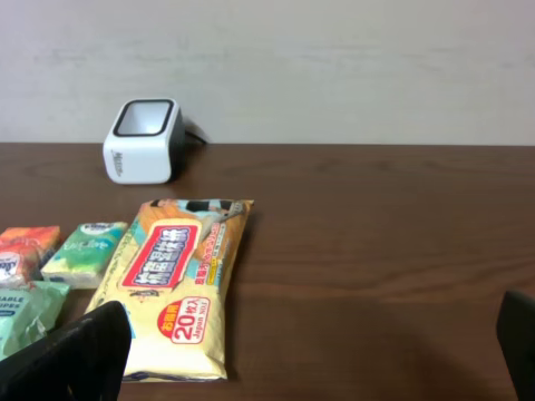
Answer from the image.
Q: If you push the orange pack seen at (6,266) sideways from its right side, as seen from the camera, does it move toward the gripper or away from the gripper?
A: Away from the gripper.
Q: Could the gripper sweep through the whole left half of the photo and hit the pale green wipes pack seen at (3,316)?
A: Yes.
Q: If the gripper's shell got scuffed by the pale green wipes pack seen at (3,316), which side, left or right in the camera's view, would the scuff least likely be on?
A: Right.
